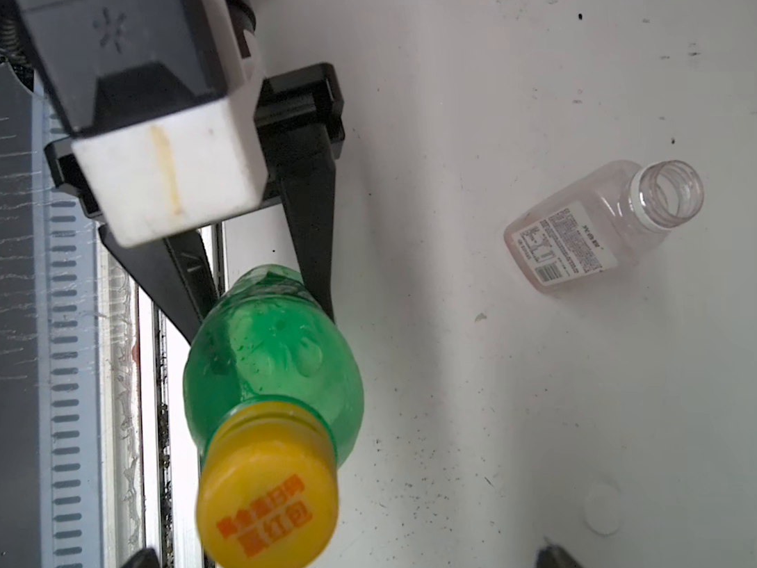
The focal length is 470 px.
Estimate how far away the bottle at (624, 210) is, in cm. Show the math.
True size: about 15.0 cm
Edge pixels: (521, 269), (695, 171)
Size in the image = sqrt((695 - 521)^2 + (269 - 171)^2) = 200 px
Depth = focal length * true size / size in the image = 470 * 15.0 / 200 = 35.2 cm
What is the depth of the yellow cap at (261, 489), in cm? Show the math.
True size: about 2.8 cm
Edge pixels: (198, 492), (337, 487)
Size in the image = sqrt((337 - 198)^2 + (492 - 487)^2) = 139 px
Depth = focal length * true size / size in the image = 470 * 2.8 / 139 = 9.5 cm
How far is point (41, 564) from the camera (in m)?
0.335
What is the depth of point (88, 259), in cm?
36.2
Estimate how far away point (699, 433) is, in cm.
44.2
